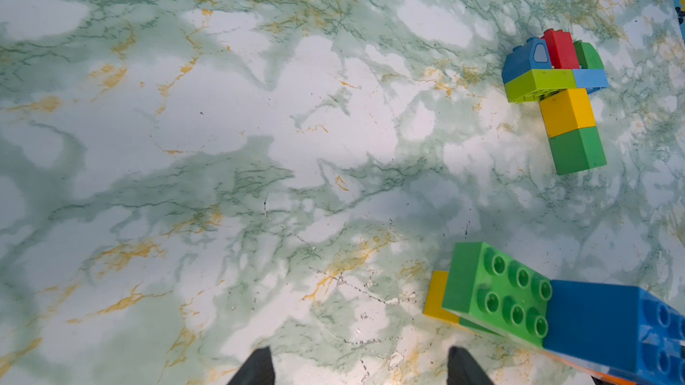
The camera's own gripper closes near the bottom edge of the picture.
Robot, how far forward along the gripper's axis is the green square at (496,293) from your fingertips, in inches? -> 1.8 inches from the fingertips.
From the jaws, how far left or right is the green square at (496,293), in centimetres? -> 6.4 centimetres to the right, more or less.
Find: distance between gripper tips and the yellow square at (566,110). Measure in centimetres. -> 33.2 centimetres from the fingertips.
